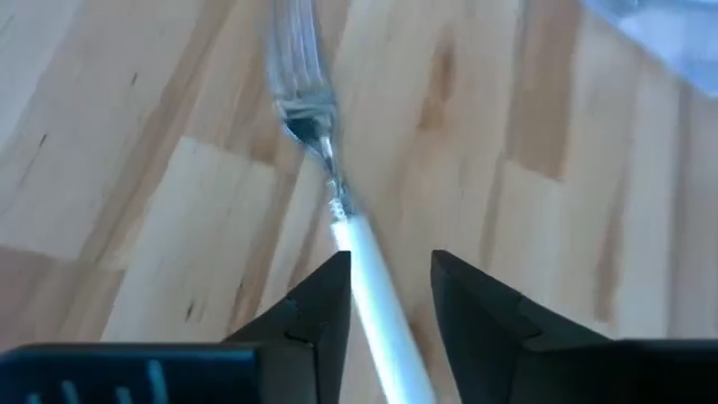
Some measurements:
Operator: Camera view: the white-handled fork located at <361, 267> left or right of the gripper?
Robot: Left
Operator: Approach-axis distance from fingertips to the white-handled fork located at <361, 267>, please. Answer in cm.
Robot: 2.7 centimeters
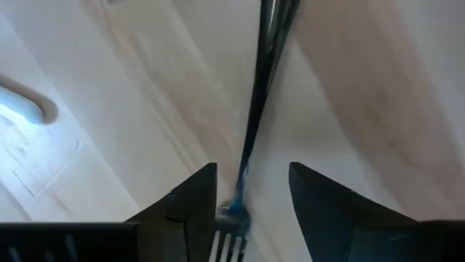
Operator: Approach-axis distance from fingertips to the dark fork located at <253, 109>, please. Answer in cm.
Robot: 2.8 centimeters
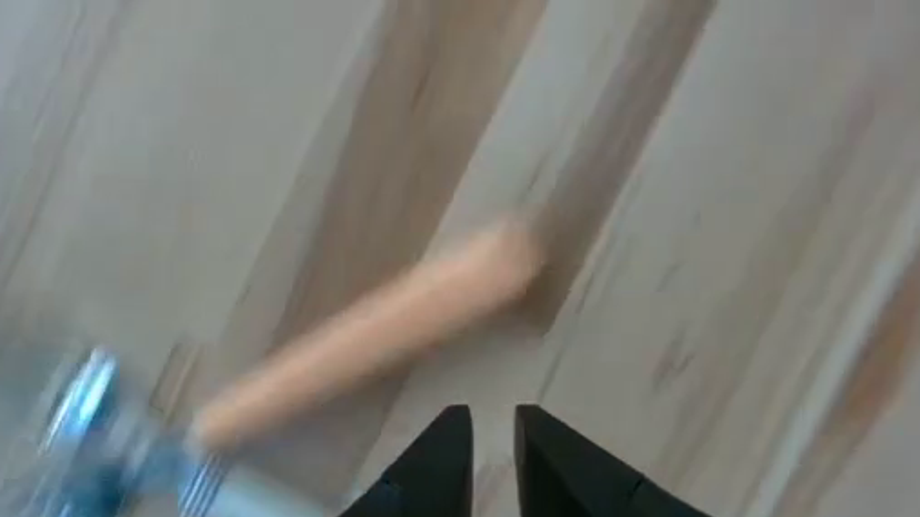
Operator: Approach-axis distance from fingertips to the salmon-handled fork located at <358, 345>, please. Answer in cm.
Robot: 6.1 centimeters
